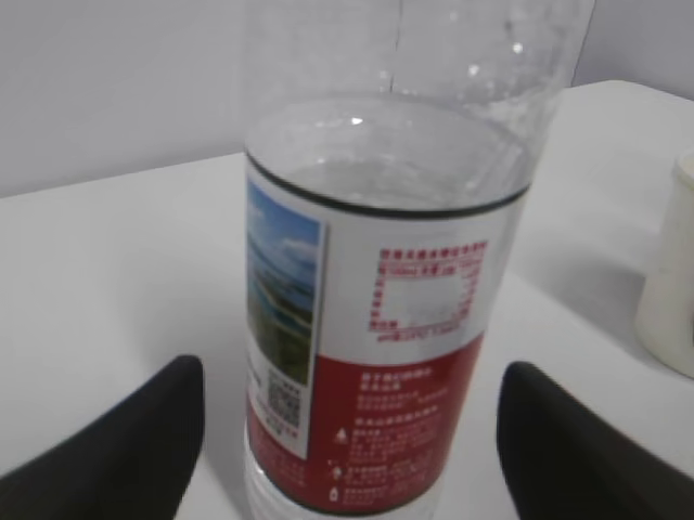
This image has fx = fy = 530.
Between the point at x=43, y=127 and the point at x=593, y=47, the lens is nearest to the point at x=43, y=127.
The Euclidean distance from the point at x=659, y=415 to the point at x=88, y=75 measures 15.3 inches.
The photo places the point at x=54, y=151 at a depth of 14.7 inches.
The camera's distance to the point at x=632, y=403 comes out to 9.2 inches.
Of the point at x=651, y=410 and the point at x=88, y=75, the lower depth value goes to the point at x=651, y=410.
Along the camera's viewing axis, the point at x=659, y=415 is 9.0 inches out.
